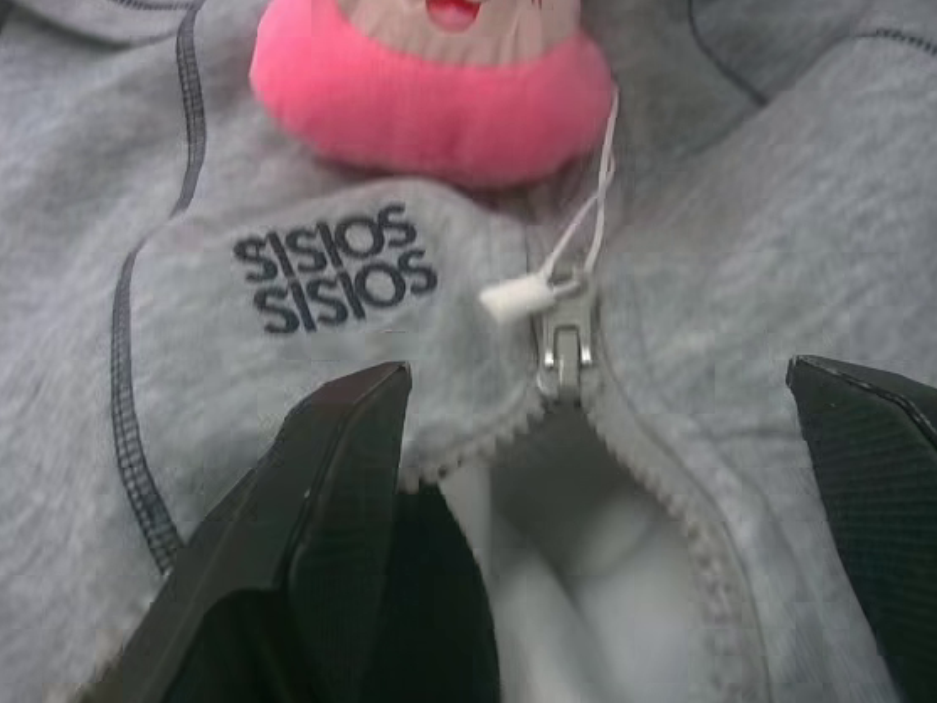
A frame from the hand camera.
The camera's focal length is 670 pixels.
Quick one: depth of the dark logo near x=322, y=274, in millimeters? About 116 mm
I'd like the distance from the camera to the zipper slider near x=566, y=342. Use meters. About 0.107 m
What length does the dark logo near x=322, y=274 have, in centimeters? About 3.0 cm
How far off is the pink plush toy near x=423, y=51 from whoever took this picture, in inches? About 4.8 in
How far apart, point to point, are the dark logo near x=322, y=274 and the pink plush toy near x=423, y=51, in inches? About 1.8 in
